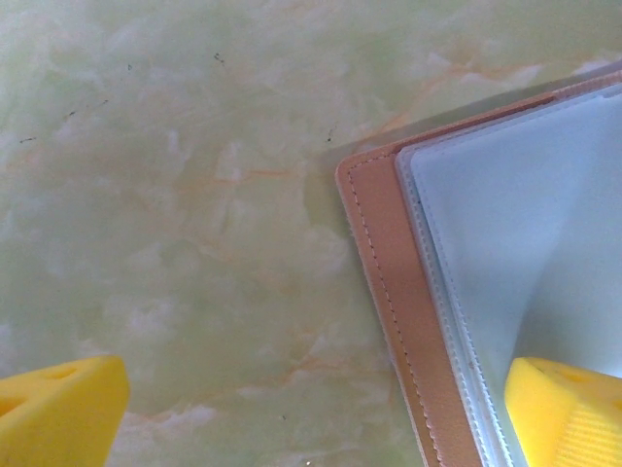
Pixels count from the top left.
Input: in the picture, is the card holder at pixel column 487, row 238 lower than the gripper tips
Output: no
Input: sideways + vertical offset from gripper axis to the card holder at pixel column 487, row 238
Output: 4.5 centimeters right / 2.2 centimeters up
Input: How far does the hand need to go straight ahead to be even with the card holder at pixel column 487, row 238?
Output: 1.9 centimeters
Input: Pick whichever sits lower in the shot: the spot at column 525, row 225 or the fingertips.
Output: the fingertips
